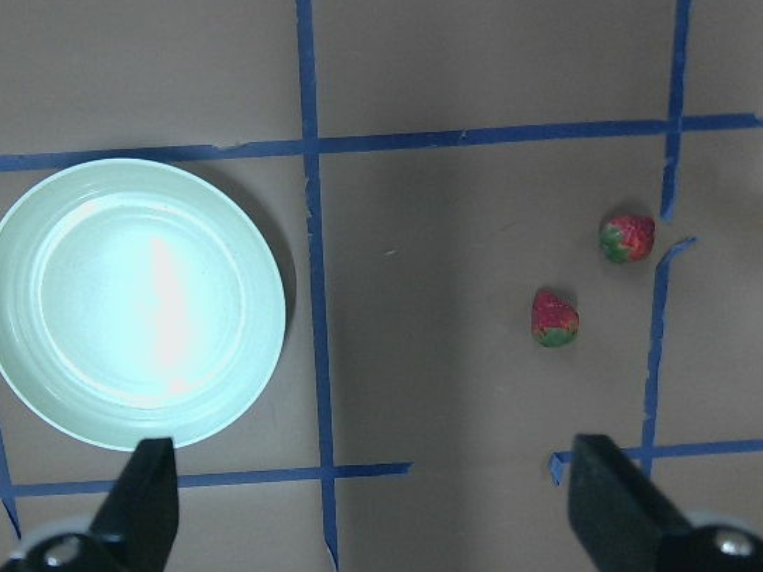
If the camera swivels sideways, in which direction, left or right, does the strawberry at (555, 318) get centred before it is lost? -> right
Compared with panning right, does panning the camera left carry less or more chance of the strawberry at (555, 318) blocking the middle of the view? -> less
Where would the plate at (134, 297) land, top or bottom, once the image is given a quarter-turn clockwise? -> top
